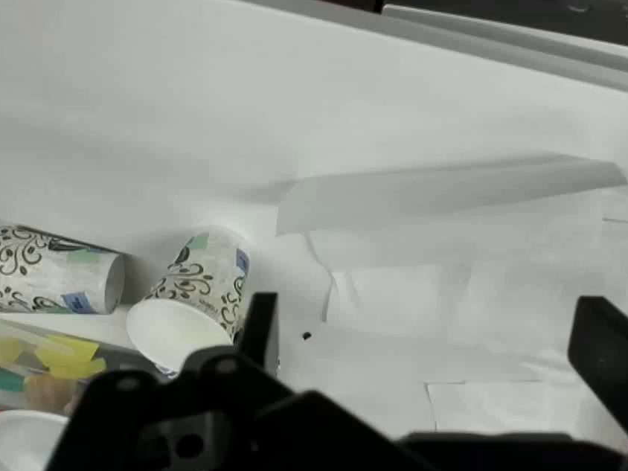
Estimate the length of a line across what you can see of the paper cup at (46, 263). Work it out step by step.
True size ≈ 7.4 cm
Edge pixels: (46, 313), (47, 234)
Size in pixels = √((47 - 46)² + (313 - 234)²) = 79 px
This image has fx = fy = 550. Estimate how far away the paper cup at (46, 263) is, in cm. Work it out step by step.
Distance = focal length · true size / size in pixels = 550 · 7.4 / 79 = 51.5 cm
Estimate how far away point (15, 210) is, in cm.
53.4
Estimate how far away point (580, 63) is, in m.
0.368
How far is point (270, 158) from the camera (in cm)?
44.4
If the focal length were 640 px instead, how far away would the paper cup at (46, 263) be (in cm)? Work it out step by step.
Distance = focal length · true size / size in pixels = 640 · 7.4 / 79 = 59.9 cm
